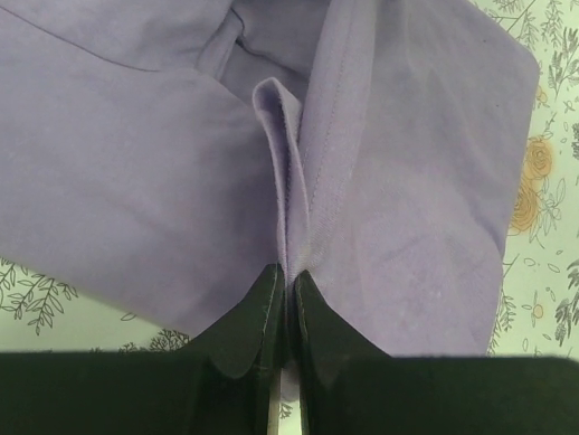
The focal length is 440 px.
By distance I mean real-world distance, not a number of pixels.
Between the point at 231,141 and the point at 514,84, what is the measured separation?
0.215 m

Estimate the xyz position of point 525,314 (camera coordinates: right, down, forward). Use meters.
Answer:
(0.157, 0.064, 0.287)

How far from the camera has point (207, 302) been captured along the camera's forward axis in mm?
197

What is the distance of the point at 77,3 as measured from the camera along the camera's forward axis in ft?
0.646

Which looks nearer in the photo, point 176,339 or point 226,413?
point 226,413

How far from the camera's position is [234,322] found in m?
0.094

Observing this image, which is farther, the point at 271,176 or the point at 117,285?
the point at 271,176

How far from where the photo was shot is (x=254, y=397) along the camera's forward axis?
80mm

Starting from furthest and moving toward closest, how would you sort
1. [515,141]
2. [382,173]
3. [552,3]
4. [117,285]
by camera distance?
[552,3] → [515,141] → [382,173] → [117,285]

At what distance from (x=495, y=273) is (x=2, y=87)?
272 mm

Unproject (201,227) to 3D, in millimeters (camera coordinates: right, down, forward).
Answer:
(-40, 5, 198)

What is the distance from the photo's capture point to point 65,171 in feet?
0.609

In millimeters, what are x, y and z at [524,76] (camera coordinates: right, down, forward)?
(167, -100, 310)

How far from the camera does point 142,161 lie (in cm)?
19.8

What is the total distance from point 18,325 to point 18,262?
0.025 m

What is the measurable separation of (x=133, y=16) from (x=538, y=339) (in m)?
0.307

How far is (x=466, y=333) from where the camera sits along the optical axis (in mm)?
247

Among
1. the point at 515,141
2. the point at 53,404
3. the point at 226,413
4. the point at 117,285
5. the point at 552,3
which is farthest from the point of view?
the point at 552,3

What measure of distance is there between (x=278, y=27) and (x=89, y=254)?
0.146 meters

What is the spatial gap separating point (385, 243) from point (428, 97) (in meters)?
0.094

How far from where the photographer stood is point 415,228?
0.236 metres

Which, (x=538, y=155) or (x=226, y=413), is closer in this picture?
(x=226, y=413)

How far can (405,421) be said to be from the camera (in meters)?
0.031
